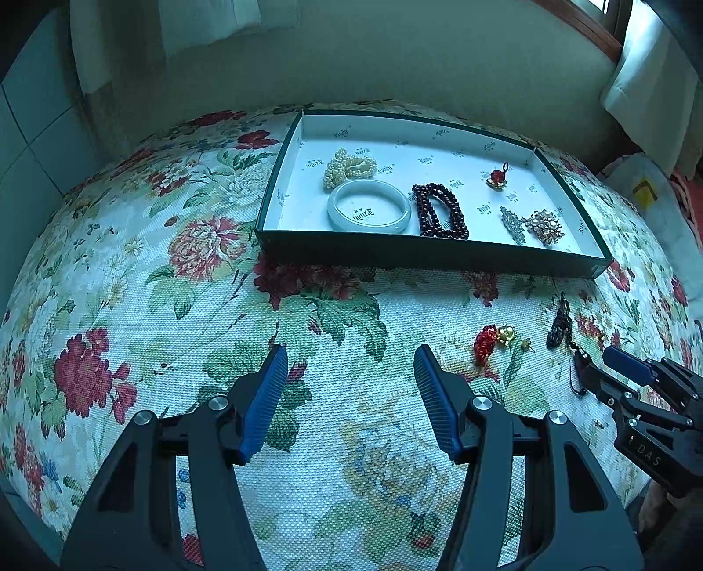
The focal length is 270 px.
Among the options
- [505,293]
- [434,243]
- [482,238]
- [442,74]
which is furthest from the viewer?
[442,74]

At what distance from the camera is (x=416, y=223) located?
0.216 meters

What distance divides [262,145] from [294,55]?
0.263m

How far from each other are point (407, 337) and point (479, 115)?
1.870ft

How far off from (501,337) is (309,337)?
0.416 feet

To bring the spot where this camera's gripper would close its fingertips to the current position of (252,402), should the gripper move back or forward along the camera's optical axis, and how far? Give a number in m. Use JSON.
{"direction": "back", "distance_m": 0.053}

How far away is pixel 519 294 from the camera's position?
0.614 feet

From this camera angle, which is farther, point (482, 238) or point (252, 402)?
point (482, 238)

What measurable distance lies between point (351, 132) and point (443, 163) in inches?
4.57

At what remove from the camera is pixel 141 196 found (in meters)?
0.231

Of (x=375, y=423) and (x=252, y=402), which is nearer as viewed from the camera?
(x=252, y=402)

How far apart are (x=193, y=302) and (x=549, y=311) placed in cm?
27.6

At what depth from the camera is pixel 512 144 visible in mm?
289

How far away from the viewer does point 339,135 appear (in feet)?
0.967

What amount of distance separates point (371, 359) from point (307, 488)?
3.31 inches

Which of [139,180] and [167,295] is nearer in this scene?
[167,295]

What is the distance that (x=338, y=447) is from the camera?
0.411 ft

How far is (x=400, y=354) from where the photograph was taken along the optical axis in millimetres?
157

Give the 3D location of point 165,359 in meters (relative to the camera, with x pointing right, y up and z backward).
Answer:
(-0.122, -0.049, -0.142)

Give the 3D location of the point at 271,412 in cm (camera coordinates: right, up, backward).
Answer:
(-3.0, -4.9, -9.1)

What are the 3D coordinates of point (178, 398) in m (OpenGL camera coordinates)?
(-0.105, -0.070, -0.130)

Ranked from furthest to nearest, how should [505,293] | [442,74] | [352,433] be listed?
[442,74], [505,293], [352,433]

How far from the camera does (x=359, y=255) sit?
0.585 ft

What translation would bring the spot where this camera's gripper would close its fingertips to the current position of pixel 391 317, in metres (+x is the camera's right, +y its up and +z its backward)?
(0.026, 0.013, -0.040)

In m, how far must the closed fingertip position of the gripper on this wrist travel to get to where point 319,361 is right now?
0.030

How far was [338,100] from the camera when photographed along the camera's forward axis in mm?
436

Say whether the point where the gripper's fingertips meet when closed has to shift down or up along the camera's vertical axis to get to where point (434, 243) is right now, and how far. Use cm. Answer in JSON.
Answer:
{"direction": "up", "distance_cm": 6.0}
